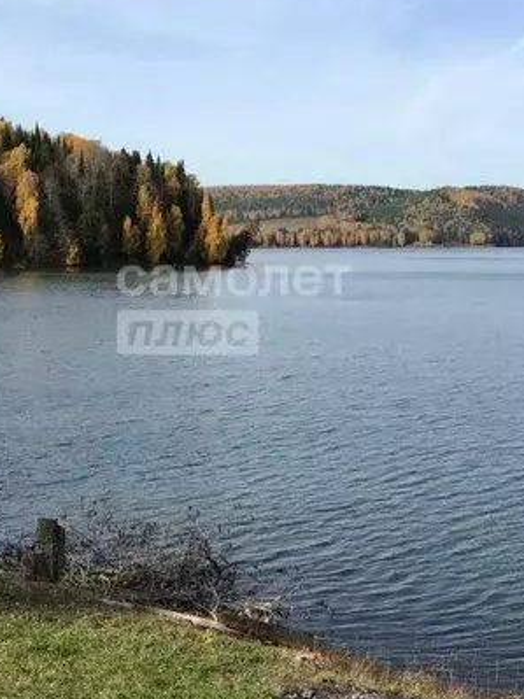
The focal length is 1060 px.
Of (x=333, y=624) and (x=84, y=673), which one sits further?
(x=333, y=624)

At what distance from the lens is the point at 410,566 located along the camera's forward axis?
25855 mm

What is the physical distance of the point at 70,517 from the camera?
96.2 feet

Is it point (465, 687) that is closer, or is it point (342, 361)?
point (465, 687)

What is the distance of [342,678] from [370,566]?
9.81 m

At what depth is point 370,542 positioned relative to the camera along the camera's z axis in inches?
1090

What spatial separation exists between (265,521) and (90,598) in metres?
10.0

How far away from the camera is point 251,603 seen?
22.8 meters

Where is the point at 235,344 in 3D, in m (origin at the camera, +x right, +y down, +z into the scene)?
(-1.80, -0.34, 72.08)

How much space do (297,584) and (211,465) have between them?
11642 millimetres

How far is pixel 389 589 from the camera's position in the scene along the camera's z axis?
24338 mm

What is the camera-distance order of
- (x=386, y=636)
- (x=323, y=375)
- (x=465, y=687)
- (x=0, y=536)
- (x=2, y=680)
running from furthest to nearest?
(x=323, y=375), (x=0, y=536), (x=386, y=636), (x=465, y=687), (x=2, y=680)

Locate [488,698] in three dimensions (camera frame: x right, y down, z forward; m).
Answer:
(3.53, 5.46, 16.95)

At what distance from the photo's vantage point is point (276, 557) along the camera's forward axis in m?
26.5

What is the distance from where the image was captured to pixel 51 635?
16.8 metres

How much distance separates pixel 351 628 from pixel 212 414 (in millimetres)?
23465

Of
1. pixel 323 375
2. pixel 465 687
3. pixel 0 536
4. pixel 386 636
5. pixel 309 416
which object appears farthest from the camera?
pixel 323 375

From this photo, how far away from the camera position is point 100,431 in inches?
1612

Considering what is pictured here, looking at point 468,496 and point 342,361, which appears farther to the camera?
point 342,361

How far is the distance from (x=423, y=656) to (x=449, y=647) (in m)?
0.79

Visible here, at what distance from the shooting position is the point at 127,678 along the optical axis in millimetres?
14821

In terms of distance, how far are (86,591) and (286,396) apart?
29.1 metres

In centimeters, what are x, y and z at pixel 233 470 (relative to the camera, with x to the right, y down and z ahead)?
(-93, 398, 3507)
